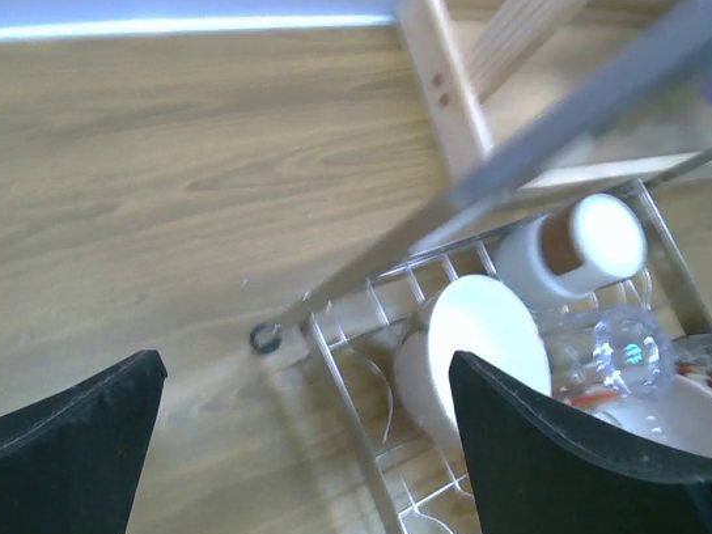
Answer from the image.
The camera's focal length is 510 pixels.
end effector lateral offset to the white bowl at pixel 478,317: right: 0.11 m
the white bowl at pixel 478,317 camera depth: 0.35 m
